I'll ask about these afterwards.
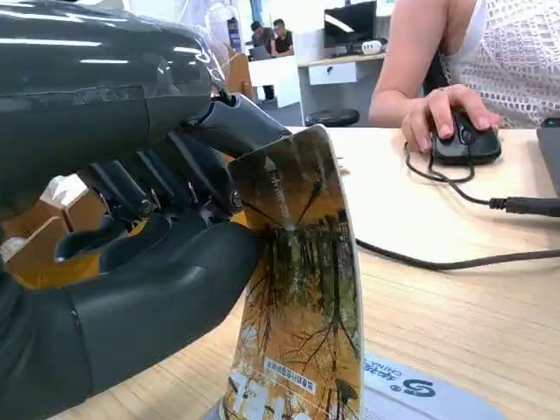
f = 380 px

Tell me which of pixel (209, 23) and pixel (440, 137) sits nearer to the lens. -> Pixel (440, 137) is nearer the lens.
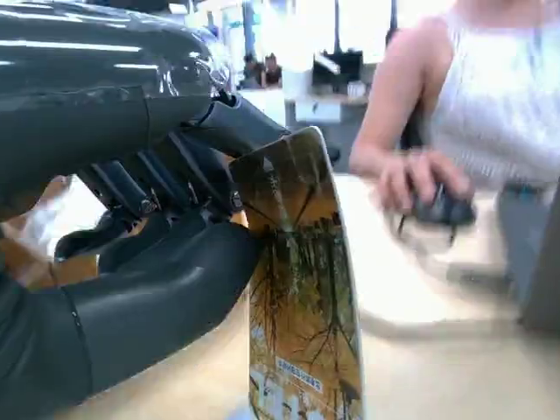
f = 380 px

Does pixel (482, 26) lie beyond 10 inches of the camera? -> yes
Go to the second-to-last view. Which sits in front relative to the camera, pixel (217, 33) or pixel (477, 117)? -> The nearer one is pixel (477, 117).
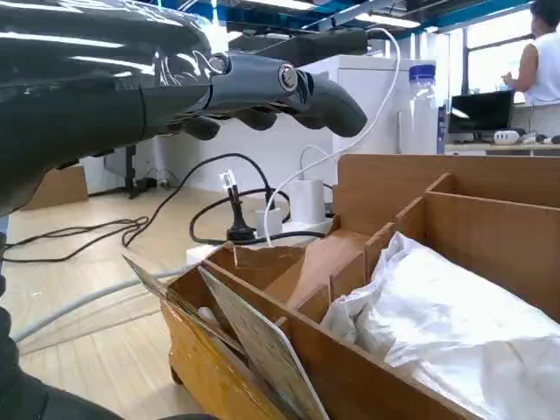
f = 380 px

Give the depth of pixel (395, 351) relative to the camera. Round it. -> 5 inches, roughly.
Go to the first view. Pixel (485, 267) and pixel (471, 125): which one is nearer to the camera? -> Closer: pixel (485, 267)
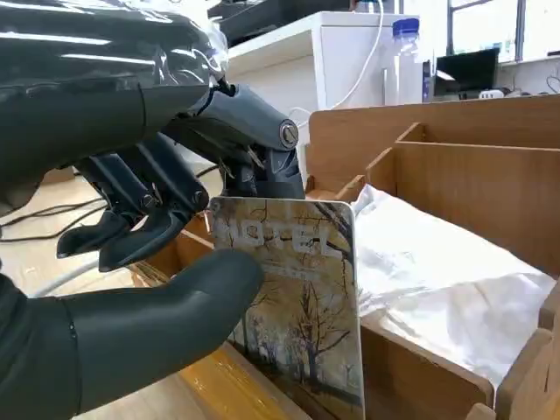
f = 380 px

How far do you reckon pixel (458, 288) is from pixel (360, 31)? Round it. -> Just about 17 inches.
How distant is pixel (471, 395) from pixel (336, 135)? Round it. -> Best guess: 8 inches.
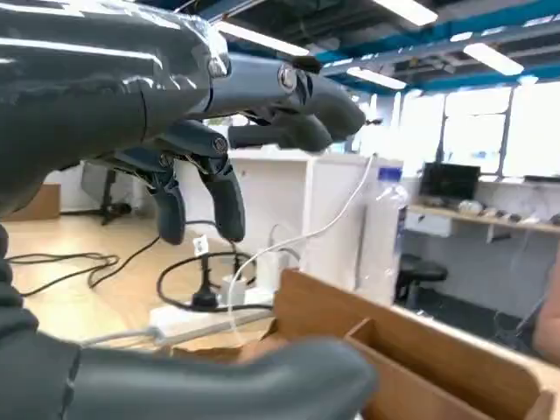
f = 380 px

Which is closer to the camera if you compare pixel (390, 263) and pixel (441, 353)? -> Pixel (441, 353), I think.
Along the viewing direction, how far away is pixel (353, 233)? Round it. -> Maybe 22 inches.
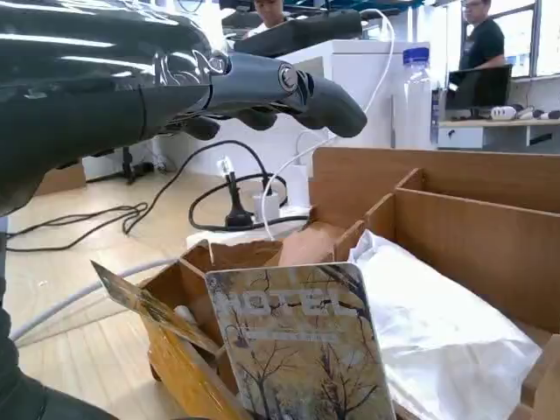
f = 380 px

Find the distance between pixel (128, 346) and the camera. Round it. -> Its depth is about 11 inches.
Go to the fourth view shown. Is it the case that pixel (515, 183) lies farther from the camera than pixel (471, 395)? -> yes
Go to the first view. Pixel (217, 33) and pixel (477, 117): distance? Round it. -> roughly 14 inches
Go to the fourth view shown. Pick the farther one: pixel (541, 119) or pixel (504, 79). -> That's pixel (504, 79).
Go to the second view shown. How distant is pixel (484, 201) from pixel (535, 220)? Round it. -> I'd say 3 inches.
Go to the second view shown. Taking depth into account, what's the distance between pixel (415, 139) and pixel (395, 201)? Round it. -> It comes to 14 inches.
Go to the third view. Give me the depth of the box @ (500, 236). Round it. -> Approximately 6 inches.
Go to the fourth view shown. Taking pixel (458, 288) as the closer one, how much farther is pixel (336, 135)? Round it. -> I'd say 5 inches.
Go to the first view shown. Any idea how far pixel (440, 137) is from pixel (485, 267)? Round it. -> Close to 7 inches.
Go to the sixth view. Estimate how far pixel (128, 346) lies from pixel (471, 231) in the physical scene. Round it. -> 10 inches or so.
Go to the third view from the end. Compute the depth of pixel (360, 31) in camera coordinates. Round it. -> 19 inches, roughly.
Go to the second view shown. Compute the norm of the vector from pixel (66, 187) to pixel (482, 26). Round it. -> roughly 26 inches
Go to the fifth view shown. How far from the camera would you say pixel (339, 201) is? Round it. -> It's roughly 21 inches from the lens.
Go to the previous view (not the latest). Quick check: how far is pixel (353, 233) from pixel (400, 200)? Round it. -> Approximately 3 inches.
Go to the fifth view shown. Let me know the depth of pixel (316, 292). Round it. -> About 11 inches.
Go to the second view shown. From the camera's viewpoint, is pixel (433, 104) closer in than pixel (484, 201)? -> no
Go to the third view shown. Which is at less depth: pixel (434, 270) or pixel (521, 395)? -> That's pixel (521, 395).
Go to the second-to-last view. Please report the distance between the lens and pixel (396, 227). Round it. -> It's 21 inches away.
